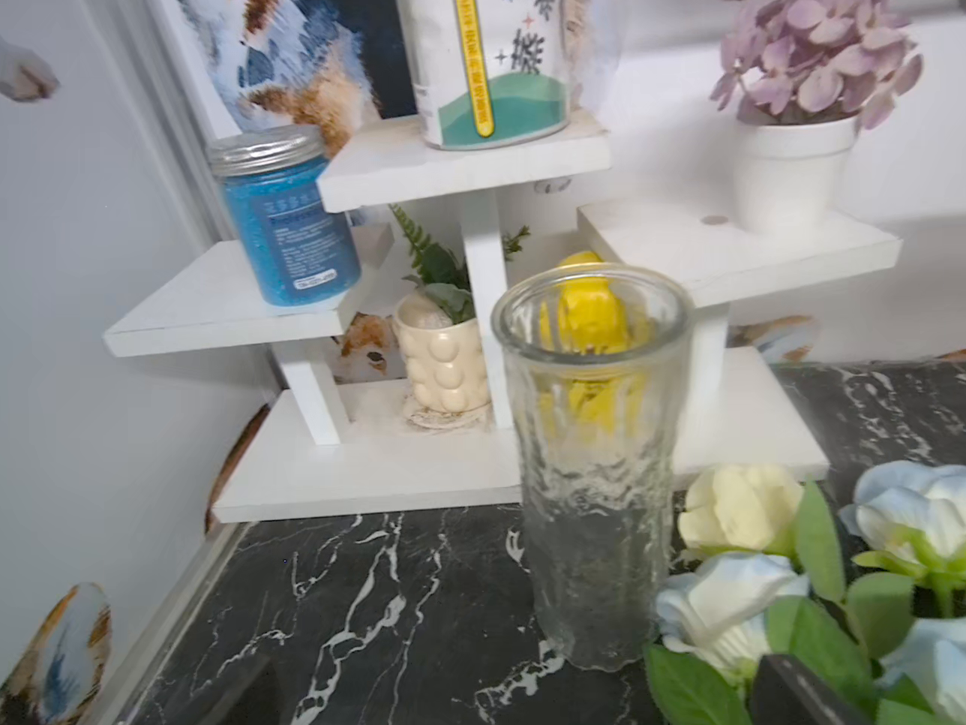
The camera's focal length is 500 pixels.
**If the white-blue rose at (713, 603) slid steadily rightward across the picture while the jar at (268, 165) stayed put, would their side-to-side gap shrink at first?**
No.

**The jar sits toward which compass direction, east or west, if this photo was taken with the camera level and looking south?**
East.

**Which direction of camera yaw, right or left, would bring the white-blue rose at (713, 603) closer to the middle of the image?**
Right.

